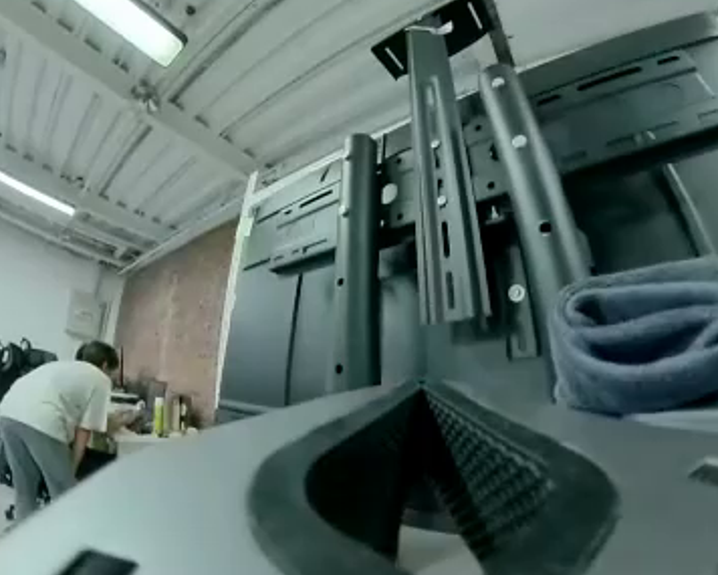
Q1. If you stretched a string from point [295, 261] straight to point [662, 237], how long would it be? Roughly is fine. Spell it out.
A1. fifty centimetres

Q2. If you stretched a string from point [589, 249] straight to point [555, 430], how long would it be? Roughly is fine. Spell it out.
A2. thirty-one centimetres

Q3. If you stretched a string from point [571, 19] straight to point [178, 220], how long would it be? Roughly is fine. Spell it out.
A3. four hundred twenty-five centimetres

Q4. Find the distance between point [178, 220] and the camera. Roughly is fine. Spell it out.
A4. three hundred fifty-nine centimetres

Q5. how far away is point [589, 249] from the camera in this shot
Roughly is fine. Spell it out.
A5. twenty-eight centimetres

